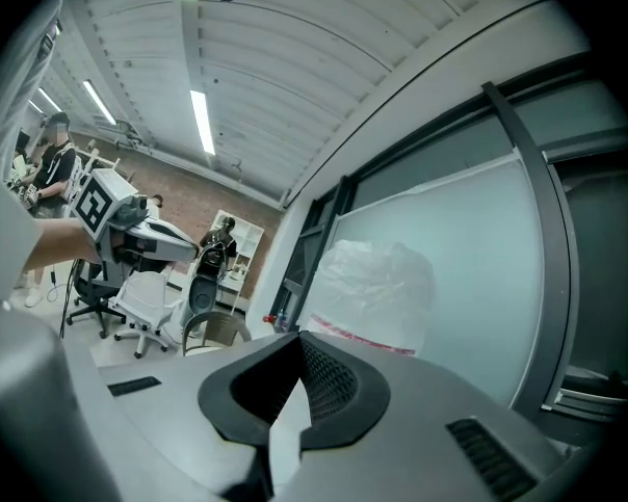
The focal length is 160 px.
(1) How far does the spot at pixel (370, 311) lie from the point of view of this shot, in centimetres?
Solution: Depth: 21.2 cm.
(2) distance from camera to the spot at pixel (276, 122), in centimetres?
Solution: I'd say 160.8 cm.
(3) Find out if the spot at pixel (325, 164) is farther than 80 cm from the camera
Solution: Yes.
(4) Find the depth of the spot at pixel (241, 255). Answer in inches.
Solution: That's 118.3 in.
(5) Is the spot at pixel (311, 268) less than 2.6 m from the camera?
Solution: Yes.
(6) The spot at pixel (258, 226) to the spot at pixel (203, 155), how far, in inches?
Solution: ~77.2 in
